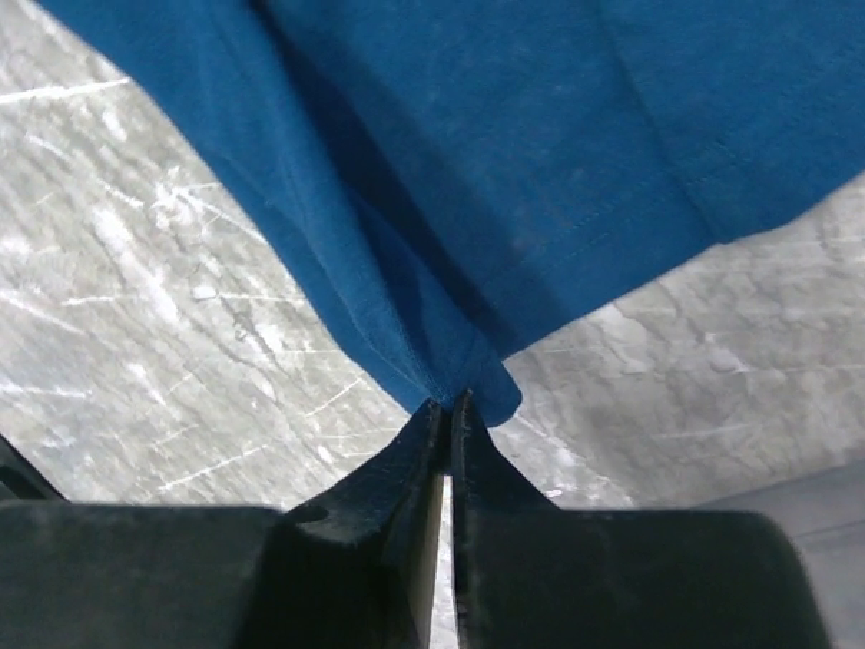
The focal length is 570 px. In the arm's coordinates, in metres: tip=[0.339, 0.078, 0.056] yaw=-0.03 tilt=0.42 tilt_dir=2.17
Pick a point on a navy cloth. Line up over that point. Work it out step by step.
Navy cloth: pixel (544, 158)
Going straight down, the gripper lands at: (485, 336)
Error right in the image ≈ 0.015 m
Error up in the image ≈ 0.057 m
Image right, in the arm's axes = (cos(yaw), sin(yaw)) = (cos(-0.03), sin(-0.03)) = (1.000, -0.030)
Image up, in the arm's axes = (-sin(yaw), cos(yaw)) = (0.030, 1.000)
Move = error right * image right + error up * image up = 0.015 * (1.000, -0.030) + 0.057 * (0.030, 1.000) = (0.017, 0.057) m
Goal = tip + move = (0.339, 0.078) + (0.017, 0.057) = (0.356, 0.135) m
Distance to move = sqrt(0.017^2 + 0.057^2) = 0.059 m
Lined up before moving (within 0.02 m)? 0.059 >= 0.02, so no
